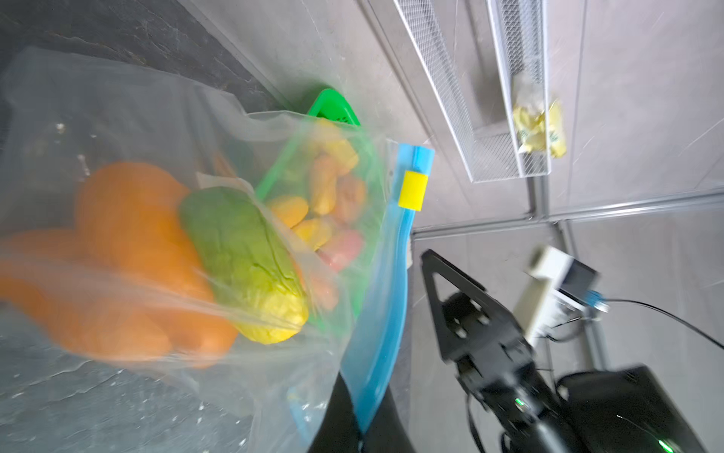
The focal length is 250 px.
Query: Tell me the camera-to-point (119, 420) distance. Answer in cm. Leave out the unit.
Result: 25.3
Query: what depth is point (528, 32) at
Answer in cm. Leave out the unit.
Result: 34.9
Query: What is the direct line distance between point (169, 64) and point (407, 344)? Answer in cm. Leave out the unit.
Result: 84.9
